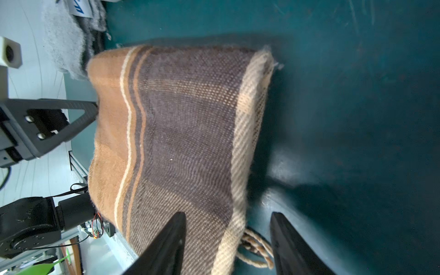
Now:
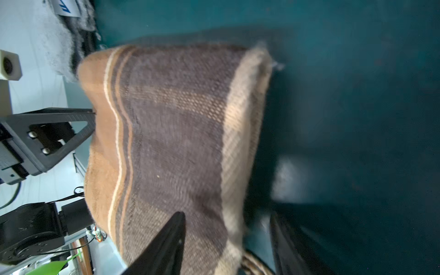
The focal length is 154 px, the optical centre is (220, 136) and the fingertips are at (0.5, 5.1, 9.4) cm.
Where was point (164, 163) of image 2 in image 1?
[178, 148]
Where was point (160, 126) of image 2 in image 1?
[176, 115]
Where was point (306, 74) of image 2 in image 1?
[300, 73]
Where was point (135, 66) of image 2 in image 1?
[155, 63]
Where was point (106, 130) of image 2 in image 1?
[116, 123]
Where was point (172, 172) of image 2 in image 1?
[185, 154]
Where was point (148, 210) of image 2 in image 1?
[159, 192]
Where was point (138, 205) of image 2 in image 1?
[148, 189]
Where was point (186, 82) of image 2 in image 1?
[205, 76]
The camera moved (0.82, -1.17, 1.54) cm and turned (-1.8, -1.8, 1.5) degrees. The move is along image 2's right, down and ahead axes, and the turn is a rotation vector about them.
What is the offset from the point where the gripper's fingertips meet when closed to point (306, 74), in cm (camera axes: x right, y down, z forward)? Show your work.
Match in image 1: (300, 73)
Lens distortion: small
Without the rotation = (300, 73) rotated by (1.8, 1.8, -1.5) degrees = (306, 64)
Shift in y = 64 - 74 = -10 px
Pixels from centre = 64 - 136 = -72 px
Depth = (focal length * move down - pixels from centre * move ahead) / shift = (154 * (-1.17) - (-72) * 1.54) / (-10) = (-180.18 - (-110.88)) / (-10) = -69.3 / (-10) = 6.9 cm
Right of the camera ~ 3.9 cm
Down from the camera ~ -2.6 cm
Offset = (right, down, depth) - fingertips = (3.9, -2.6, 6.9) - (0.5, 5.1, 9.4) = (3.4, -7.7, -2.5) cm
Would the fingertips close on that exact spot? no
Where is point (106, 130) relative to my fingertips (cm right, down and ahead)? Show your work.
Match in image 1: (116, 123)
Lens distortion: small
Without the rotation = (116, 123) rotated by (1.8, 1.8, -1.5) degrees = (122, 121)
Shift in x = 122 - 106 = 16 px
Pixels from centre = 122 - 220 = -98 px
Depth = (focal length * move right - pixels from centre * move ahead) / shift = (154 * 0.82 - (-98) * 1.54) / 16 = (126.28 - (-150.92)) / 16 = 277.2 / 16 = 17.3 cm
Right of the camera = (x - centre x) * depth / focal length = (106 - 220) * 17.3 / 154 = -12.8 cm
Down from the camera = (y - centre y) * depth / focal length = (130 - 136) * 17.3 / 154 = -0.7 cm
Offset = (right, down, depth) - fingertips = (-12.8, -0.7, 17.3) - (0.5, 5.1, 9.4) = (-13.3, -5.8, 7.9) cm
Would the fingertips close on that exact spot? no
